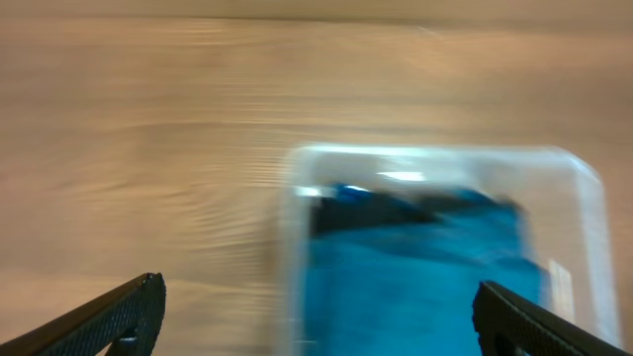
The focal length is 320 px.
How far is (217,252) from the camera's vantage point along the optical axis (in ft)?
1.163

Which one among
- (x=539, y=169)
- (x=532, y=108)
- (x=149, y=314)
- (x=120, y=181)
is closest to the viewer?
(x=149, y=314)

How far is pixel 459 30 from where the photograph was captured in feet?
1.359

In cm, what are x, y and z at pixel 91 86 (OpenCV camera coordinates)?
(-27.7, -11.3, 38.8)

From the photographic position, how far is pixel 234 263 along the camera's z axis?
1.159 feet

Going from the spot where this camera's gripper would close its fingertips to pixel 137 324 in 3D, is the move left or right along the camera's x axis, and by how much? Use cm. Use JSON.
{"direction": "left", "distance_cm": 4.6}

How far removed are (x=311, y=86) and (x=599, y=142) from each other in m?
0.357

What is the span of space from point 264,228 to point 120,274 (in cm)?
16.1

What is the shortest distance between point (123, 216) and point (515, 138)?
46.7 cm

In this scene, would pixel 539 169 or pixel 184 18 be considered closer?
pixel 539 169

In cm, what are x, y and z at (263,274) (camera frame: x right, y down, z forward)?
(-6.0, 10.4, 35.2)

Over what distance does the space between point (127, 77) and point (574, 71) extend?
1.840ft

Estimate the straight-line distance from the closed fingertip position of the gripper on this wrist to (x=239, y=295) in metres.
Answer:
0.281

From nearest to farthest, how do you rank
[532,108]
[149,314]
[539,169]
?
[149,314], [539,169], [532,108]

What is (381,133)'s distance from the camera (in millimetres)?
385

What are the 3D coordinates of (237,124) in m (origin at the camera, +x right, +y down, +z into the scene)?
(-0.097, -0.066, 0.386)

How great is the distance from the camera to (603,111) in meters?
0.392

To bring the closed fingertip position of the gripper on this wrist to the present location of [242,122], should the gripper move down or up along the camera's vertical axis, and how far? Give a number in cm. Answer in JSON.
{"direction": "up", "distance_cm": 10.2}

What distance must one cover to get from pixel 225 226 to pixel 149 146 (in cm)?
13.2

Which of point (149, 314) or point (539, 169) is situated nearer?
point (149, 314)

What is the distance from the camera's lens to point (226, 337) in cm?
33.6

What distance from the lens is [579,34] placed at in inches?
16.33

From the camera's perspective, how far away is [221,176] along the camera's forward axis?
0.372 metres

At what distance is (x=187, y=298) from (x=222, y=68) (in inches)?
10.74

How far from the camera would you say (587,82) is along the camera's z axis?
400mm

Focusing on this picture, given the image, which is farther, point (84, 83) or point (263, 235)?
point (84, 83)

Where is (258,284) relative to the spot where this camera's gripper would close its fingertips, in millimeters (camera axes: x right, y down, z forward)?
(-64, 81, 255)
